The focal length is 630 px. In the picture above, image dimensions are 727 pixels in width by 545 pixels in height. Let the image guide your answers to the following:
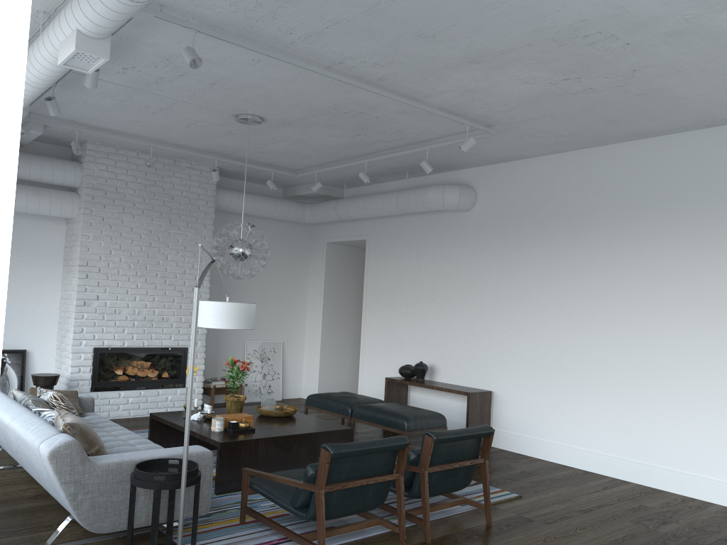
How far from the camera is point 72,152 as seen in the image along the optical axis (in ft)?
25.2

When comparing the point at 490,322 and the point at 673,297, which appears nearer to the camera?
the point at 673,297

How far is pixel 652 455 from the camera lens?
18.7 ft

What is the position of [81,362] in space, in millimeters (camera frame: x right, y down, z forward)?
(-3220, 1025, 7183)

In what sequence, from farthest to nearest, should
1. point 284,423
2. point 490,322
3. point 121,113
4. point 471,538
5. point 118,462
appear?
point 490,322 > point 121,113 > point 284,423 > point 471,538 > point 118,462

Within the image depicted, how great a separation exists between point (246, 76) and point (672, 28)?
298 cm

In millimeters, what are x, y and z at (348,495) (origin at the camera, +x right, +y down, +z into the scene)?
(-91, 1327, 3742)

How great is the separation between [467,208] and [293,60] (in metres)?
3.66

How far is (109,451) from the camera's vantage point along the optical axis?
4.31m

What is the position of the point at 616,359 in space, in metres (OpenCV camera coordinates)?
(2.43, 0.83, 6.03)

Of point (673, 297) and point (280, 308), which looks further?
point (280, 308)

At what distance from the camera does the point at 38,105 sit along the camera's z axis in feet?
19.6

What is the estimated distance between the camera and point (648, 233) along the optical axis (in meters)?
5.89

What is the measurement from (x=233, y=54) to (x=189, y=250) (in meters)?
4.02

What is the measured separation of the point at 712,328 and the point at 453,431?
2.73 meters

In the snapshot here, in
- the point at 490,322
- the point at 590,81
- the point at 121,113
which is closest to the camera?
the point at 590,81

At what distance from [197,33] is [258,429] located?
3.13 meters

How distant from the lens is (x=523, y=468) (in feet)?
20.1

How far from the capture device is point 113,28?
2.99m

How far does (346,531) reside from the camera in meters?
3.87

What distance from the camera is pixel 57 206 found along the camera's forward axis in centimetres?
715

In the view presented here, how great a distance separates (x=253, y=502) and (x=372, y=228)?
4.97m

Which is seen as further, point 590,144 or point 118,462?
point 590,144
